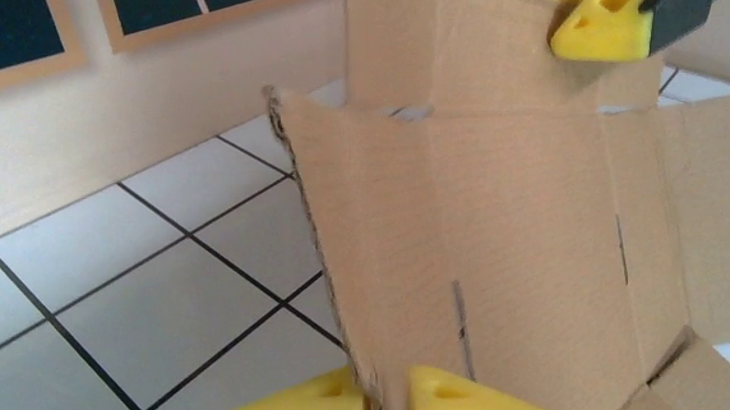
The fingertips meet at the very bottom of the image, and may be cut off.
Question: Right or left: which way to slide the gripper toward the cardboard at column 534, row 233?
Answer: right

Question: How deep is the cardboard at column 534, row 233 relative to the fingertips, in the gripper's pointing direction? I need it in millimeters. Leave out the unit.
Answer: 115

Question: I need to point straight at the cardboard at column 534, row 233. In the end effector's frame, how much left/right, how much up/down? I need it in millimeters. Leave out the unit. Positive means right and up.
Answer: [62, -31]

